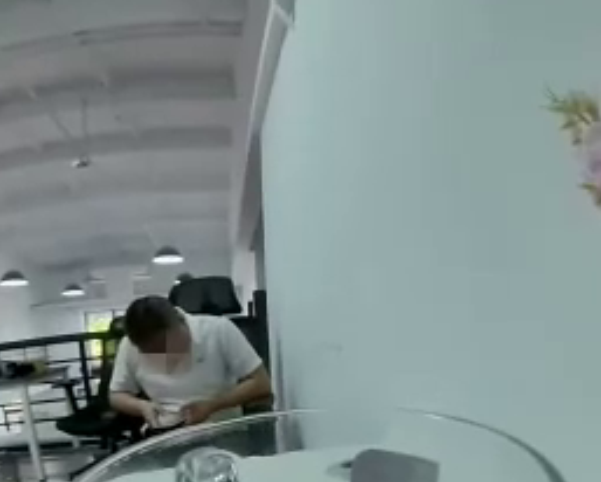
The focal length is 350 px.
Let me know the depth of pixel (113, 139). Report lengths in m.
4.209m
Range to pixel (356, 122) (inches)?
24.4in
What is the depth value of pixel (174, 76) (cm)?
365.8cm
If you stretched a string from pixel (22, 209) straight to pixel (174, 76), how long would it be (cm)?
274.0cm
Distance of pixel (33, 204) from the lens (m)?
4.387m
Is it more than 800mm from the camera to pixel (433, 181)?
no
